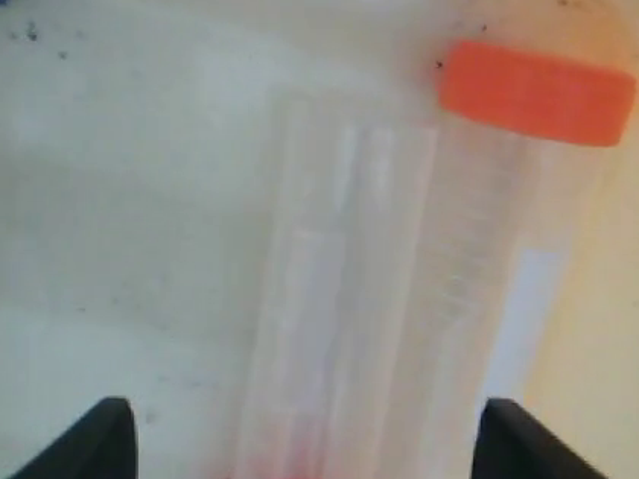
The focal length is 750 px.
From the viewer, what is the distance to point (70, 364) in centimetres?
15.8

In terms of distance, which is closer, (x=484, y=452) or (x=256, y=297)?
(x=484, y=452)

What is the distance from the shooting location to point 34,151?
0.144 meters

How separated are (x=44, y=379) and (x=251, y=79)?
7.6 cm

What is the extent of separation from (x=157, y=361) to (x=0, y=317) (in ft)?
0.108

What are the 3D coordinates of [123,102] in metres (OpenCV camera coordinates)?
(-0.037, -0.026, 0.144)

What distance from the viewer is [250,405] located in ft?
0.554

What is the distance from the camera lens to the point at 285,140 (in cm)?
15.2

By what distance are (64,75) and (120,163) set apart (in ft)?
0.063

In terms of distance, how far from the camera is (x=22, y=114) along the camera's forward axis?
141 mm

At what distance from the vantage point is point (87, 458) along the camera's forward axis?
93 mm

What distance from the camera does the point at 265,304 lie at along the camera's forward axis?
162 millimetres

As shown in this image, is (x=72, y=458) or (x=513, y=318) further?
(x=513, y=318)

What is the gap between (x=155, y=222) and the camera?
6.00 inches

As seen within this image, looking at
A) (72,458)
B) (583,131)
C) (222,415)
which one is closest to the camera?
(72,458)

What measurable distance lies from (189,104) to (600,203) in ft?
0.299

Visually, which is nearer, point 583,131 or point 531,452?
point 531,452

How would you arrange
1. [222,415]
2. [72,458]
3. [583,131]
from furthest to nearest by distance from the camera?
[222,415], [583,131], [72,458]

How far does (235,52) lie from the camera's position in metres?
0.145

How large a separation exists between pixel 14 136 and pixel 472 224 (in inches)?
3.67

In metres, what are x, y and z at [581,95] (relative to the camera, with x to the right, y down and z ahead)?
(0.046, -0.025, 0.133)

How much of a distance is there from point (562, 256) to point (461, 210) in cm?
2.3

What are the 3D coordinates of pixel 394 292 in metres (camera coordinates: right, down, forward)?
(0.017, 0.012, 0.166)
